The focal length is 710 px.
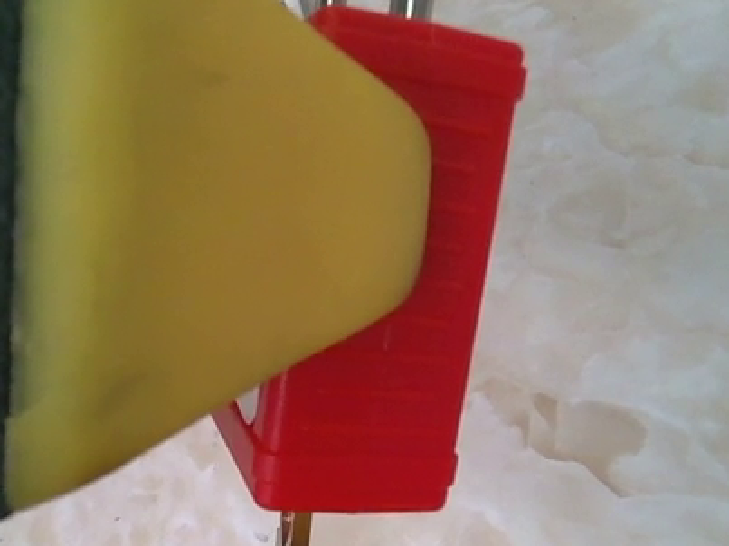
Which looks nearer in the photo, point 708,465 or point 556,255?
point 708,465

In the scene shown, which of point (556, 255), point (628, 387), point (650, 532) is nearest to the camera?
point (650, 532)

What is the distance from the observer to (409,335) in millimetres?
68

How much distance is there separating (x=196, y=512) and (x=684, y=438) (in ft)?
0.627

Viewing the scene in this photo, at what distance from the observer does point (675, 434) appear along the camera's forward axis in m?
0.235

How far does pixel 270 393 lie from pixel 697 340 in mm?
219

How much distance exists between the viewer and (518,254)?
299 millimetres

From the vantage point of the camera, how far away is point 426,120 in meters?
0.066

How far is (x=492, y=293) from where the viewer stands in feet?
0.963

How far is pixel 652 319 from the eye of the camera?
0.260 meters

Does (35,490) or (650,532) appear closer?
(35,490)

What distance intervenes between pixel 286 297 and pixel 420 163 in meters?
0.019

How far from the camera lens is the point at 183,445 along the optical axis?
1.045 feet

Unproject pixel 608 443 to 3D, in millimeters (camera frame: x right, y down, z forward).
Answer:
(81, 57, 242)

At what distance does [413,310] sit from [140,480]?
288mm

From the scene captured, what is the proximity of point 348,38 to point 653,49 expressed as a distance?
0.302m

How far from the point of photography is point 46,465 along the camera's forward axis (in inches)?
1.45

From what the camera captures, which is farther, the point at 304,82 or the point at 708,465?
the point at 708,465

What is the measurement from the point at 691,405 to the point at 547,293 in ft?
0.219

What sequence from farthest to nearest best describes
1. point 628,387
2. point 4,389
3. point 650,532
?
1. point 628,387
2. point 650,532
3. point 4,389

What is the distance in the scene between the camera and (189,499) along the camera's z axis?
0.300 metres

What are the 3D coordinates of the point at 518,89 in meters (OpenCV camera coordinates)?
(0.014, -0.017, 0.069)

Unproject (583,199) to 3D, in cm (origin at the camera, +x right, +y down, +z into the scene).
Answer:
(8.7, -2.9, 30.0)
